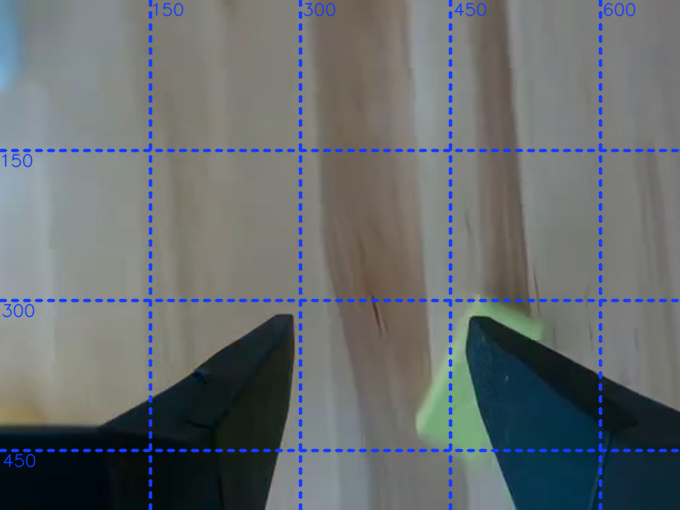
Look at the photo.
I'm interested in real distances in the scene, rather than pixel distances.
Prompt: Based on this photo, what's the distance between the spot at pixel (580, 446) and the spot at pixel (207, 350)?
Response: 0.176m

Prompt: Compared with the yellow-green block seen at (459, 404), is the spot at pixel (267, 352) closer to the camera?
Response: Yes

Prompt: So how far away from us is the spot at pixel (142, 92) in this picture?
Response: 0.222m

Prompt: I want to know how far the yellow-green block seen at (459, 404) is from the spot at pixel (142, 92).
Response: 0.207m

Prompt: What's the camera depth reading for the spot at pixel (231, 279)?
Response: 0.212m

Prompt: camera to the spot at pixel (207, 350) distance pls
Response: 0.212m

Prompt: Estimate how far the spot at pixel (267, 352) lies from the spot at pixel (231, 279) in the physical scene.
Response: 0.135m

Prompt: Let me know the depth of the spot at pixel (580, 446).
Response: 0.066m

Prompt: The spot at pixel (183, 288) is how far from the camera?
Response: 0.215m

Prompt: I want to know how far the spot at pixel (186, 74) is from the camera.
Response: 0.220m

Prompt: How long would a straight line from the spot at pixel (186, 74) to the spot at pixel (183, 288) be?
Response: 0.102m

